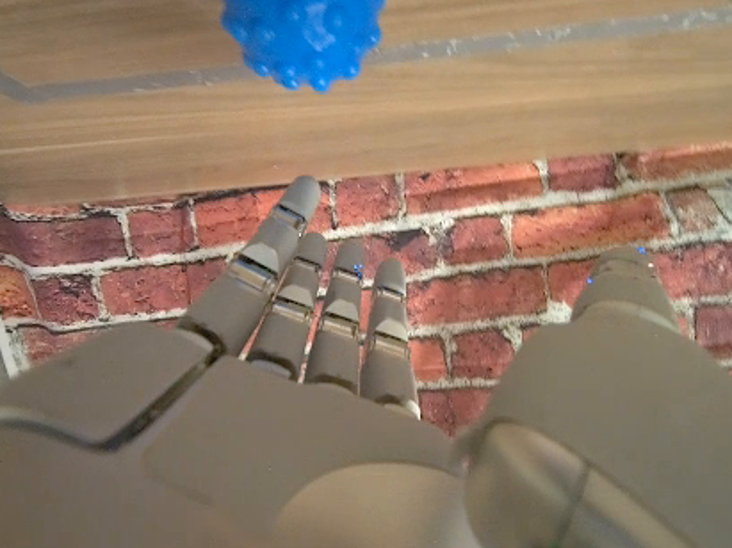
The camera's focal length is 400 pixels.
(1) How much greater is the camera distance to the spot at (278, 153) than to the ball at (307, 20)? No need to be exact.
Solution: 0.27 metres.
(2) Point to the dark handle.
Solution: No dark handle in this image.
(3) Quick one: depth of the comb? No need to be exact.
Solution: Not in view.
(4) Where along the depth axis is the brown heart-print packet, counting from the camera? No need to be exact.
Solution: Not in the image.
